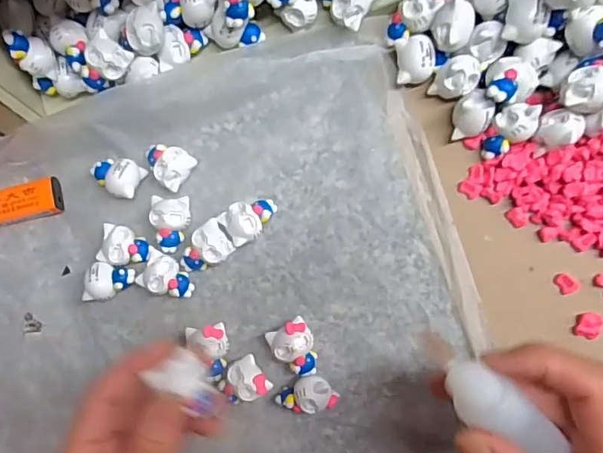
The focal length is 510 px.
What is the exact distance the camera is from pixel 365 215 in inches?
13.13

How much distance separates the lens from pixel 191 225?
1.084 ft

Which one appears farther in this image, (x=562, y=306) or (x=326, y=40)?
(x=326, y=40)

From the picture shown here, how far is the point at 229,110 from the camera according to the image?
34.7 centimetres

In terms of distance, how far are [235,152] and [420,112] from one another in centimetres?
11.6

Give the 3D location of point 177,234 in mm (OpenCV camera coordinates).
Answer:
(-80, 5, 325)

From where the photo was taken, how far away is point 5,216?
1.063 feet

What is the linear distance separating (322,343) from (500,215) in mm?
129

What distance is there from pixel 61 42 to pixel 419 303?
0.270m

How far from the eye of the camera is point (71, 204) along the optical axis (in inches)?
13.27

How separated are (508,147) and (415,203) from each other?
57 millimetres

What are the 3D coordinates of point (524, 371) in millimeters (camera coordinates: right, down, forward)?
(88, 59, 217)

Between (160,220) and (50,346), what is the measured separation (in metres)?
0.112

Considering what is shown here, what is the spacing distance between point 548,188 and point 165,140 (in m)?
0.233

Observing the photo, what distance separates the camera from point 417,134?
34.2cm

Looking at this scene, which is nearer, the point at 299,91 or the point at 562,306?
the point at 562,306

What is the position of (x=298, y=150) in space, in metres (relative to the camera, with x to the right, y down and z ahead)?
(-0.004, -0.047, 0.344)

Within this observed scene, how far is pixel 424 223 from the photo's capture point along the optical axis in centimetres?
33.1

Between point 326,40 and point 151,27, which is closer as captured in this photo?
point 151,27

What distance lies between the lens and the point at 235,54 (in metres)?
0.335

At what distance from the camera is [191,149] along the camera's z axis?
0.347m
